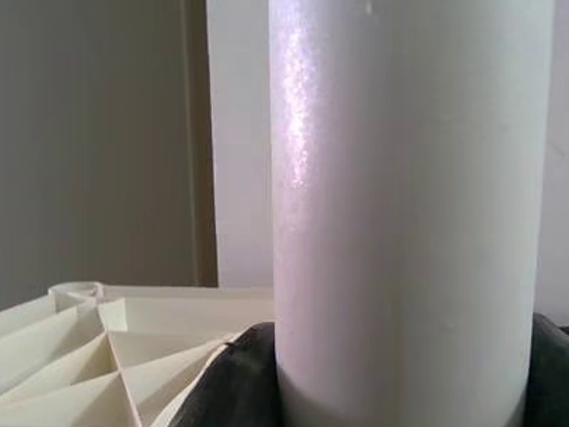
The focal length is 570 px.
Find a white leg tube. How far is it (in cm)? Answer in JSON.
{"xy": [411, 69], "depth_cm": 6.1}
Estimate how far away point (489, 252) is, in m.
0.07
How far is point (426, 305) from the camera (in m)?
0.06
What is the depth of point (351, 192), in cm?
6.5
